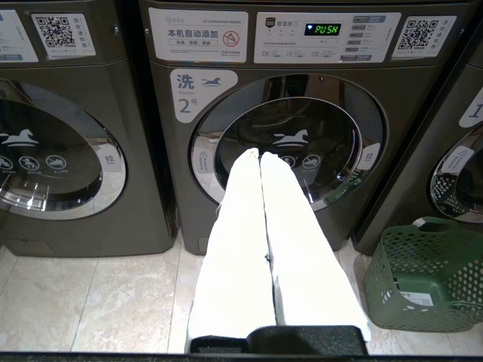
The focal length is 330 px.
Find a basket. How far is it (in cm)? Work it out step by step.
Position in the image: (440, 276)
Edge pixels: (444, 219), (444, 332)
Size in the image = 332 - 219 = 113 px
Real size ≈ 40.2 cm
Depth = focal length * real size / size in the image = 330 * 40.2 / 113 = 117.4 cm
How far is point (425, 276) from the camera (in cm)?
131.4
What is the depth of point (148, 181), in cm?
105.6
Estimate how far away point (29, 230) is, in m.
1.21
